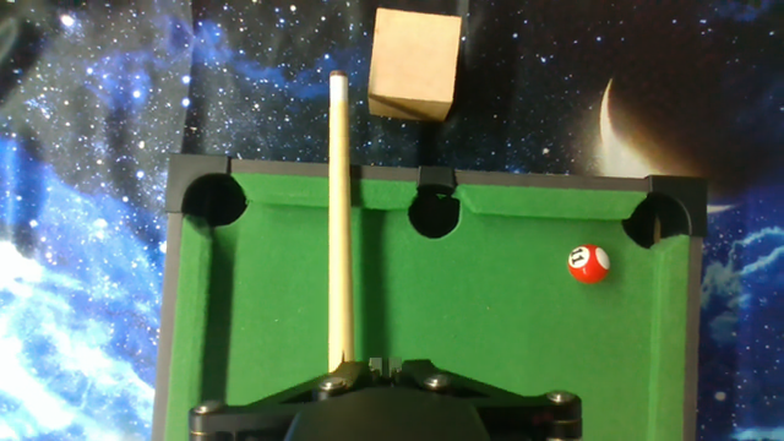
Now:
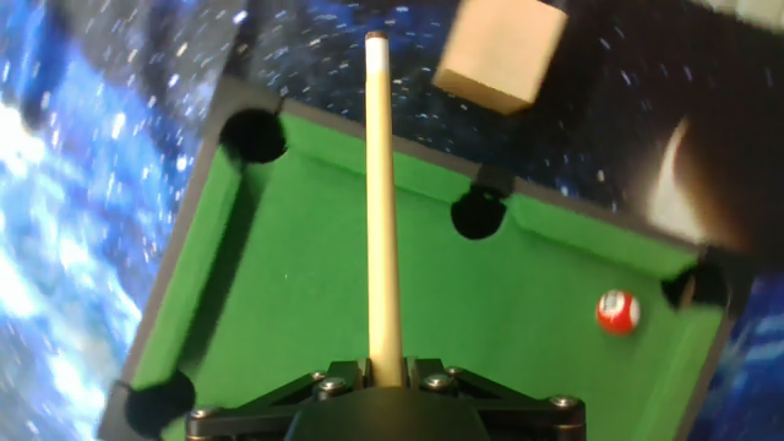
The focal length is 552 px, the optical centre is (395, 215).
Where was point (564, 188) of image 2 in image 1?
[515, 170]
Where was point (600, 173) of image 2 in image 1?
[544, 147]
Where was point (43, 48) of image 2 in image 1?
[21, 180]
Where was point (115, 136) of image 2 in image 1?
[100, 239]
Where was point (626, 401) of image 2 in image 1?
[628, 348]
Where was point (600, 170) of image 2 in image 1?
[543, 145]
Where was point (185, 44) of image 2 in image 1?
[143, 140]
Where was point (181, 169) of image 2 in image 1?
[164, 253]
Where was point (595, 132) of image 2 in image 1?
[528, 113]
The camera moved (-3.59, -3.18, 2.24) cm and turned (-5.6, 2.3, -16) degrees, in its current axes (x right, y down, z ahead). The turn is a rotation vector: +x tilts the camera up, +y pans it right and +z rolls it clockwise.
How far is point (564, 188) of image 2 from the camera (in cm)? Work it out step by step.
Same point in image 1: (515, 170)
Lens distortion: small
Corrected for the turn = (515, 170) rotated by (5.6, -2.3, 16) degrees = (509, 148)
Shift in x = 509 - 564 = -55 px
Pixels from centre = 509 - 395 = 114 px
Depth = (focal length × move right - pixels from centre × move ahead) / shift = (552 × (-3.59) - 114 × 2.24) / (-55) = (-1981.68 - 255.36) / (-55) = -2237.04 / (-55) = 40.7 cm
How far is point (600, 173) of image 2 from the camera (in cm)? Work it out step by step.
Same point in image 1: (544, 147)
Lens distortion: small
Corrected for the turn = (544, 147) rotated by (5.6, -2.3, 16) degrees = (543, 134)
Shift in x = 543 - 600 = -57 px
Pixels from centre = 543 - 395 = 148 px
Depth = (focal length × move right - pixels from centre × move ahead) / shift = (552 × (-3.59) - 148 × 2.24) / (-57) = (-1981.68 - 331.52) / (-57) = -2313.2 / (-57) = 40.6 cm
